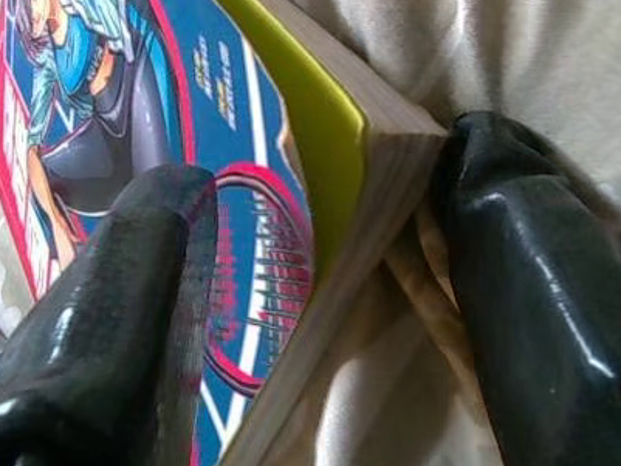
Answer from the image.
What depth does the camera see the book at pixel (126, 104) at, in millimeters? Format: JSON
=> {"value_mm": 150}
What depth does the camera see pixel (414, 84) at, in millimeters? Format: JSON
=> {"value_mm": 92}
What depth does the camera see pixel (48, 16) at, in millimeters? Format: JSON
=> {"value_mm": 191}
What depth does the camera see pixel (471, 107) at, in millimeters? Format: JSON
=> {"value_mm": 89}
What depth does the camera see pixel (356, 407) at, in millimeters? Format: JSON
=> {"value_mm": 108}
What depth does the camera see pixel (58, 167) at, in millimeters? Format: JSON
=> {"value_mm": 201}
